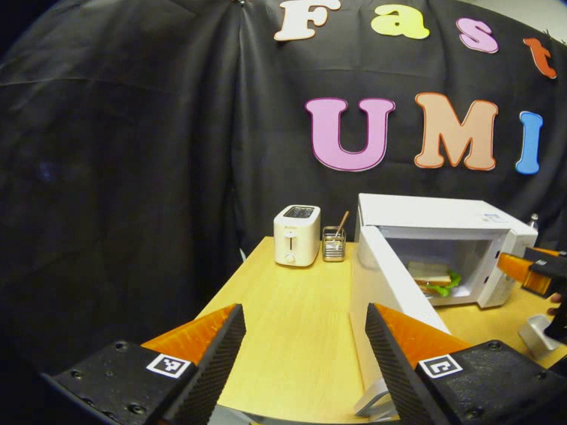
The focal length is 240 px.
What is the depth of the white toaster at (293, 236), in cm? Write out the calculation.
True span ≈ 13.4 cm
Opposite edges: (273, 236), (320, 236)
Span in pixels = 320 - 273 = 47 px
Distance from the camera = focal length × true span / span in pixels = 240 × 13.4 / 47 = 68.4 cm
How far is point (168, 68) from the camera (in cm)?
52.6
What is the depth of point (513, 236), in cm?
36.2
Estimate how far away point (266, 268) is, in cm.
66.7
